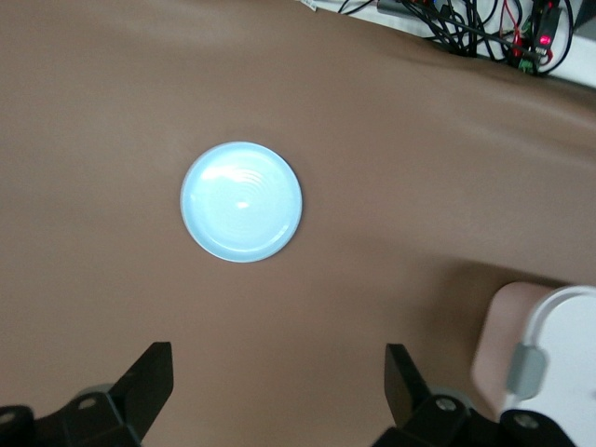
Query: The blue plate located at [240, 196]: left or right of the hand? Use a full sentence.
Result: Horizontally, the blue plate located at [240, 196] is offset from the gripper to the left.
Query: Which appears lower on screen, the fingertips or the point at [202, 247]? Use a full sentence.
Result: In the frame, the fingertips appear lower than the point at [202, 247].
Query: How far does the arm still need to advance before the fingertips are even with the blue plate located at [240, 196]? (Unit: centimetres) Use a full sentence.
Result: The remaining forward travel before the fingers are even with the blue plate located at [240, 196] is 41.8 cm.
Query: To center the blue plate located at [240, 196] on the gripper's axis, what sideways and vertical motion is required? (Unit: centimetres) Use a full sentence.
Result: The sideways and vertical offset from the gripper's axis to the blue plate located at [240, 196] is 8.6 cm left and 7.6 cm up.
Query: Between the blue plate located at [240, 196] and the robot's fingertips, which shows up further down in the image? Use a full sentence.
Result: In the image, the robot's fingertips appear further down.
